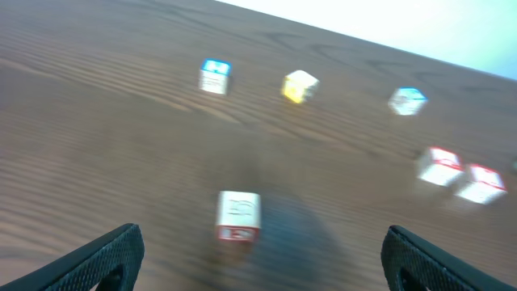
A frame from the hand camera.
Operator: Sideways bump of the cube at pixel x=216, y=69 with the gripper: leading edge is left or right, camera view?
(A) right (B) left
Robot: B
Operator: If the arm picks up objects in order from the right of the image to the left, which does it grab first, the cube at pixel x=216, y=69 or the blue-and-white block at pixel x=408, y=100?
(A) the blue-and-white block (B) the cube
Robot: A
